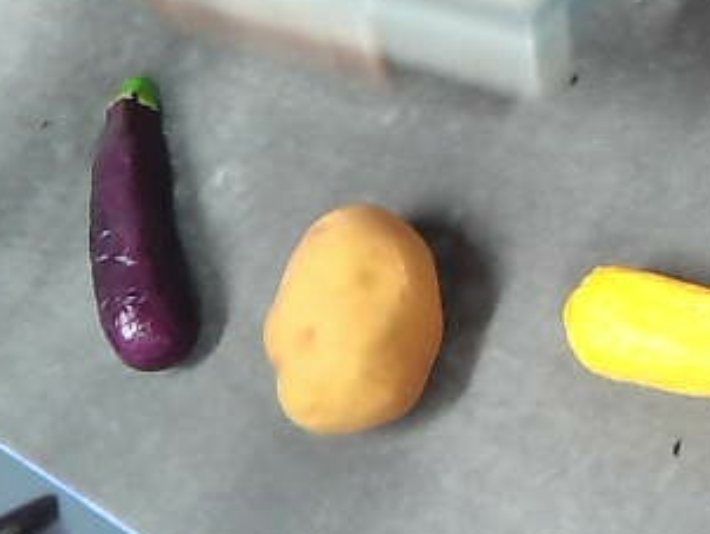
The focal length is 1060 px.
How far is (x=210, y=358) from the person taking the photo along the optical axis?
0.475 meters

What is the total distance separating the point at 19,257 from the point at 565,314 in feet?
0.977

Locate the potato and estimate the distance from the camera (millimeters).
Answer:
(351,321), 379 millimeters

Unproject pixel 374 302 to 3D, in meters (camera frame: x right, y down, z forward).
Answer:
(0.007, 0.013, 0.382)

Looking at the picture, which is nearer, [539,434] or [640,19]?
[539,434]

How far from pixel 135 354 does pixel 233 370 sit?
4.2cm

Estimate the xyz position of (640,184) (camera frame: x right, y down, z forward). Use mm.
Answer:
(111, -32, 406)

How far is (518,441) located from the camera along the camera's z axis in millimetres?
389

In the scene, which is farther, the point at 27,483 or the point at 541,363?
the point at 27,483

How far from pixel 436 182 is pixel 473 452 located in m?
0.122

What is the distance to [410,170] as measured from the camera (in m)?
0.463

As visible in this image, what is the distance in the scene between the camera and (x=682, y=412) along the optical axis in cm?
36.3

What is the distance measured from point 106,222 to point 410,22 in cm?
19.5

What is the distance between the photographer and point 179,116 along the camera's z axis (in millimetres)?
544

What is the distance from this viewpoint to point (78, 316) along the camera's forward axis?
0.524m

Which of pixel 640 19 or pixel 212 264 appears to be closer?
pixel 640 19

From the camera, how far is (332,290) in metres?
0.387

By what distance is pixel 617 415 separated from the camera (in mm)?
374
